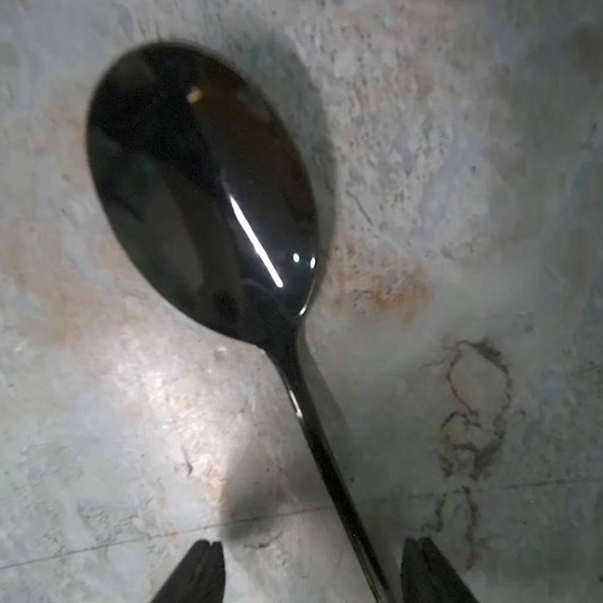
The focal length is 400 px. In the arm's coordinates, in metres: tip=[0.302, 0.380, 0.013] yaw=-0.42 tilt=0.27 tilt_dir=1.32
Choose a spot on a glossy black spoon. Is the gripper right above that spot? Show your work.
Glossy black spoon: at (198, 172)
Going straight down, the gripper lands at: (306, 538)
Offset right in the picture: about -0.021 m
Offset up in the picture: about 0.081 m
Picture right, in the arm's axes = (cos(yaw), sin(yaw)) = (cos(-0.42), sin(-0.42)) = (0.913, -0.408)
Picture up, in the arm's axes = (-sin(yaw), cos(yaw)) = (0.408, 0.913)
Move = offset right * picture right + offset up * picture up = -0.021 * (0.913, -0.408) + 0.081 * (0.408, 0.913) = (0.014, 0.083) m
Goal = tip + move = (0.302, 0.380) + (0.014, 0.083) = (0.316, 0.463) m
Distance to move = sqrt(0.014^2 + 0.083^2) = 0.084 m
Lined up (within 0.02 m)? 0.084 >= 0.02, so no
